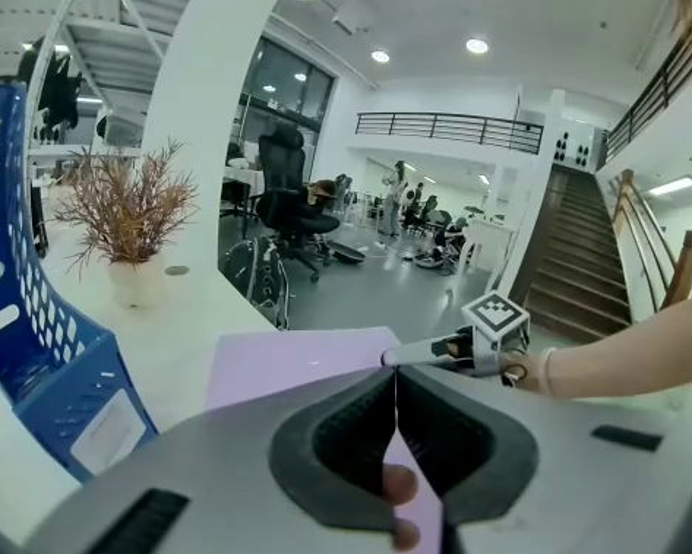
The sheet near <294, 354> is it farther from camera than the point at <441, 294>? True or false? False
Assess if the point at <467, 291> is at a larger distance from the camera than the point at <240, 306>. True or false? True
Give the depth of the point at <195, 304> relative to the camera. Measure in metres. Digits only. 0.387
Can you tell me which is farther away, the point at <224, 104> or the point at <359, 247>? point at <359, 247>
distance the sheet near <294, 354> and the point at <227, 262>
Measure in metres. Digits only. 0.754
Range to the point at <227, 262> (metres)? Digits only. 0.887
